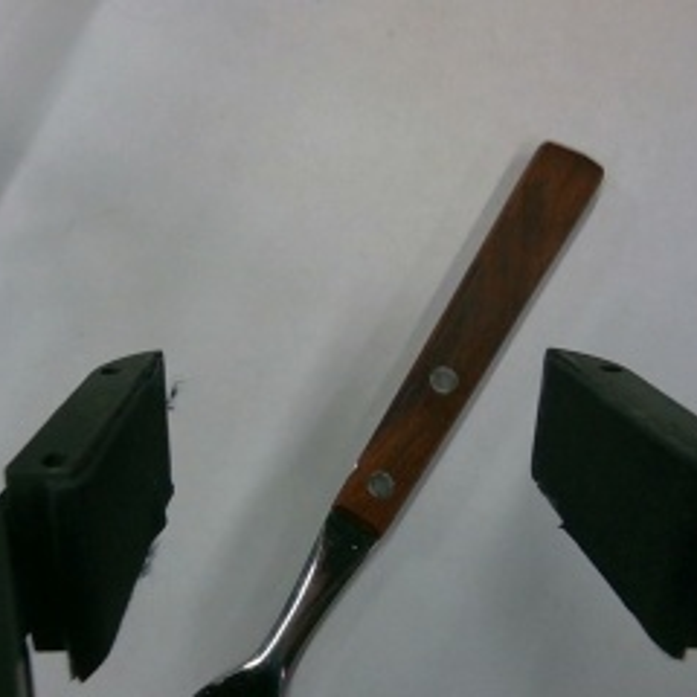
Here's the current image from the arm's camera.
How much does the wooden handle at column 559, row 181 measure along its longest side? (Unit: millimetres) -> 95 mm
Let's figure out how wide the wooden handle at column 559, row 181 is. (Unit: millimetres) -> 15 mm
Estimate how far from the lens the wooden handle at column 559, row 181 is. (Unit: millimetres) -> 141 mm
